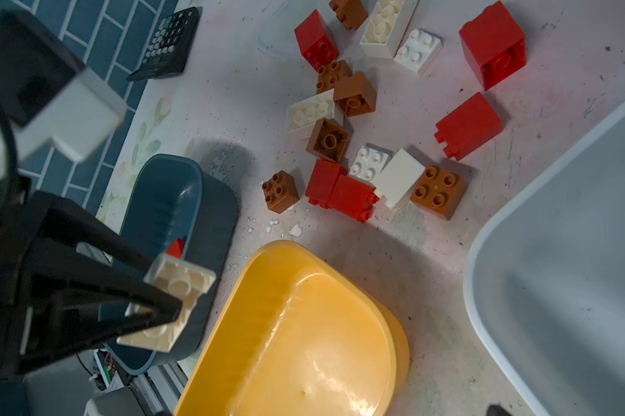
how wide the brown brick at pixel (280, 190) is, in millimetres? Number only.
37
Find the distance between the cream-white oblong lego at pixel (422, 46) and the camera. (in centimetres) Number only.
28.8
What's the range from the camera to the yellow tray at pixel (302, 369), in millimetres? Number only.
306
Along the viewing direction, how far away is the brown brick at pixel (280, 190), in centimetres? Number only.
34.2
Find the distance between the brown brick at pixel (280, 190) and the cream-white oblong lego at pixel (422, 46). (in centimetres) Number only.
18.8
